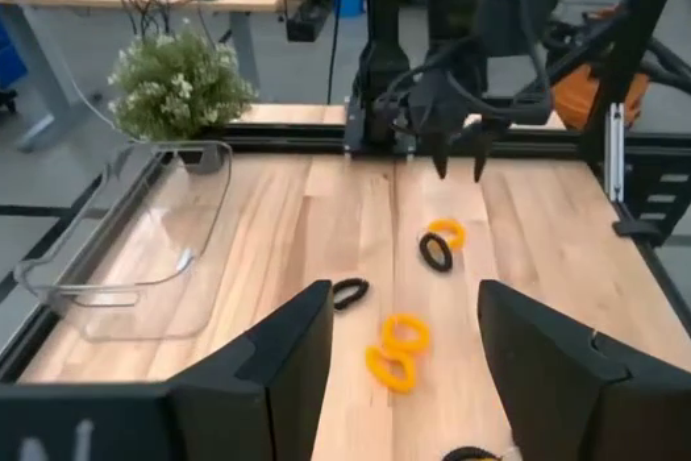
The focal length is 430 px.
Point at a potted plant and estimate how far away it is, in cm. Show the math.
Location: (186, 92)
Opposite edges: (117, 98), (238, 74)
Size in the image = √((238 − 117)² + (98 − 74)²) = 123 px
True size ≈ 16.9 cm
Depth = focal length × true size ÷ size in the image = 430 × 16.9 ÷ 123 = 59.1 cm
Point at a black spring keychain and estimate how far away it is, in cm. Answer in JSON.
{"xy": [442, 265], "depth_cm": 55.0}
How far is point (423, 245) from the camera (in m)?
0.572
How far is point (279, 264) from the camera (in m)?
0.558
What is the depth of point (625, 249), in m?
0.578
